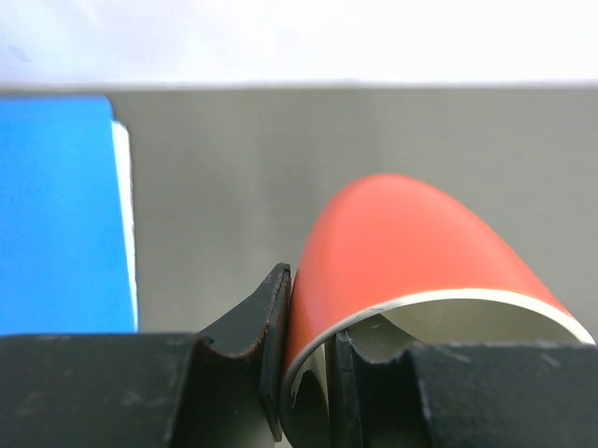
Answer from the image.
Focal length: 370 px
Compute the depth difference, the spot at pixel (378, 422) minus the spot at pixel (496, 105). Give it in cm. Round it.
-36 centimeters
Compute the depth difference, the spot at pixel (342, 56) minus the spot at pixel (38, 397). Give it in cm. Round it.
28 centimeters
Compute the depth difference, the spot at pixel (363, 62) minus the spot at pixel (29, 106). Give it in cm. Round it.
7 centimeters
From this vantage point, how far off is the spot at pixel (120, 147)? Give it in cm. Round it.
27 centimeters
